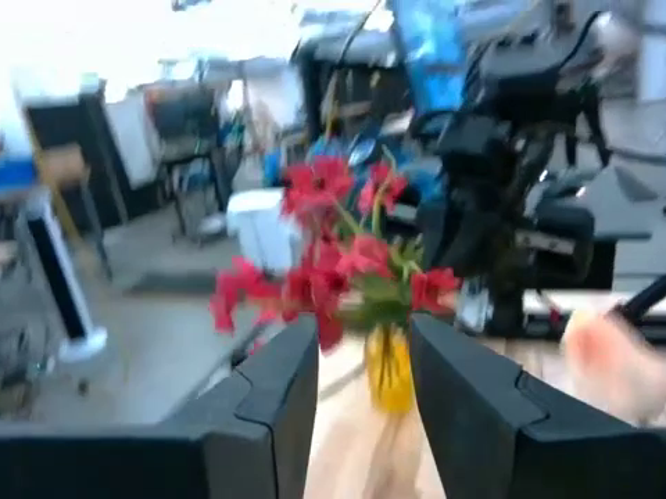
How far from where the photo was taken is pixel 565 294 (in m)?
0.83

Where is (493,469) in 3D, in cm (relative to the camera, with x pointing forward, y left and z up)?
(6.5, -2.3, -3.2)

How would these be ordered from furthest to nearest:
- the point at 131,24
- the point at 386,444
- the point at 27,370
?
the point at 131,24
the point at 27,370
the point at 386,444

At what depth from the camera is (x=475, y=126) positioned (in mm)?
348

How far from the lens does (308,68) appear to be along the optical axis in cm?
112.6

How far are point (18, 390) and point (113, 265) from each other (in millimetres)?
2100

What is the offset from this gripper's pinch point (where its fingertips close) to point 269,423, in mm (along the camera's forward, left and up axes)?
(-51, 16, -3)

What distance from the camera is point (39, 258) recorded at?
103.29 inches

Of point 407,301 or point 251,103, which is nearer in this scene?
point 407,301

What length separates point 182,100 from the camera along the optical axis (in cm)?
423.4

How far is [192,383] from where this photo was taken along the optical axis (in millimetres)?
2300

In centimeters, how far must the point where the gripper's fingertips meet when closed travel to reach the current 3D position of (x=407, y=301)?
13.9

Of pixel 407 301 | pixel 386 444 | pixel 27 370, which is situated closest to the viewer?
pixel 407 301

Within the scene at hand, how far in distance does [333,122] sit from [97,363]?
2.26 m

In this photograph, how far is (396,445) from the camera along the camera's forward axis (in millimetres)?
554

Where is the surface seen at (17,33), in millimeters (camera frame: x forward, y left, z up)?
(3852, 2762, 1888)

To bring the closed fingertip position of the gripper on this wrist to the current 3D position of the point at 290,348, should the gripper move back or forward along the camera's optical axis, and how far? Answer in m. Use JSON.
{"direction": "back", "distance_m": 0.025}

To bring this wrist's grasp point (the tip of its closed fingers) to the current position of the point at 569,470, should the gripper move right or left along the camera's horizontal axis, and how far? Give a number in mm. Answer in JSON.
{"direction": "right", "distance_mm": 17}

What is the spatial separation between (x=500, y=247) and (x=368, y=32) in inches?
38.19

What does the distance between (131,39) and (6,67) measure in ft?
3.64

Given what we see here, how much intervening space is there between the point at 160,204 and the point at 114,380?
3458 millimetres

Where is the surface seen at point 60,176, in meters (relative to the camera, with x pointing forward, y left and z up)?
(3.545, 2.189, 0.585)

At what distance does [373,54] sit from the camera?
1.17 meters

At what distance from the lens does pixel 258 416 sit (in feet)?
0.20

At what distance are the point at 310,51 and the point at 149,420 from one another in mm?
1776

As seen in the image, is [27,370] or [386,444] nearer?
[386,444]

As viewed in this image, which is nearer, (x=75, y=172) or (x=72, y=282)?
(x=72, y=282)
